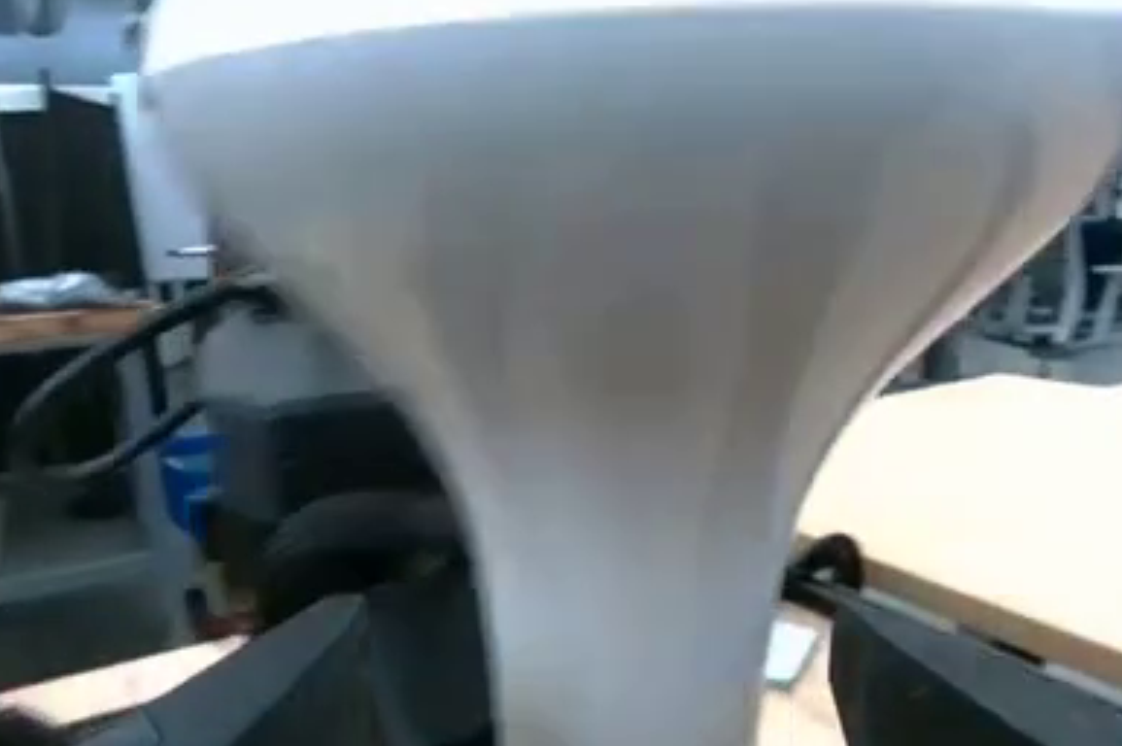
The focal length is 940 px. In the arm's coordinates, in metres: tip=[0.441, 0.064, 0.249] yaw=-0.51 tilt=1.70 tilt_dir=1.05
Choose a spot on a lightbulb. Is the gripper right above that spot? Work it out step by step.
Lightbulb: at (630, 170)
Going straight down, the gripper lands at: (615, 706)
Error right in the picture ≈ 0.006 m
Error up in the picture ≈ -0.024 m (as if seen from straight overhead; perspective puts the point's pixel above the landing spot)
Picture right, in the arm's axes = (cos(yaw), sin(yaw)) = (cos(-0.51), sin(-0.51)) = (0.873, -0.488)
Picture up, in the arm's axes = (-sin(yaw), cos(yaw)) = (0.488, 0.873)
Move = error right · picture right + error up · picture up = 0.006 · (0.873, -0.488) + (-0.024) · (0.488, 0.873) = (-0.006, -0.024) m
Target = tip + move = (0.441, 0.064) + (-0.006, -0.024) = (0.435, 0.040) m
Length of the move = √((-0.006)² + (-0.024)²) = 0.025 m
Lined up (within 0.02 m)? 0.025 ≥ 0.02, so no
